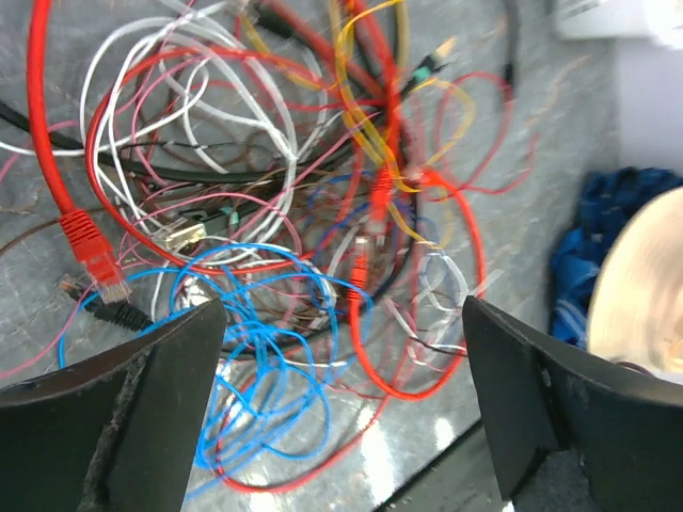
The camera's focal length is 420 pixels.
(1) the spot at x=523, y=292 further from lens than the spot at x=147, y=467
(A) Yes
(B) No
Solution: (A) Yes
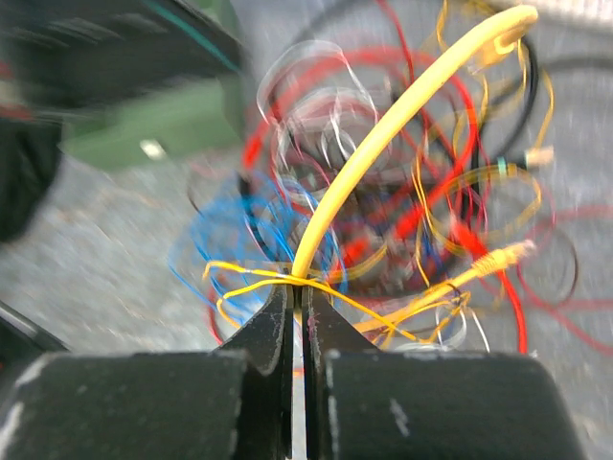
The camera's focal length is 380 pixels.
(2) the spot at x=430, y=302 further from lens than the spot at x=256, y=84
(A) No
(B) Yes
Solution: (A) No
